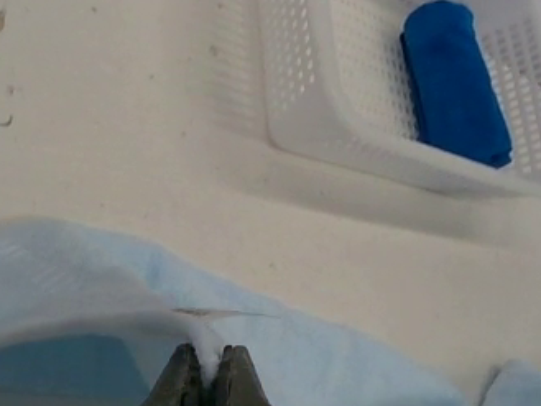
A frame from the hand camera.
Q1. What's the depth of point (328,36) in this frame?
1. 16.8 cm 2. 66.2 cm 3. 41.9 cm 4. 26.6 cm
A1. 3. 41.9 cm

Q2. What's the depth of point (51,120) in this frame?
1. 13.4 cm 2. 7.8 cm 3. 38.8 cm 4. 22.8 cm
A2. 3. 38.8 cm

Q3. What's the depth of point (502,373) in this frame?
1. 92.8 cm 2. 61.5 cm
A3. 2. 61.5 cm

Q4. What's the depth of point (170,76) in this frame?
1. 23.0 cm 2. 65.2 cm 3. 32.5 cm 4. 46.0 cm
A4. 4. 46.0 cm

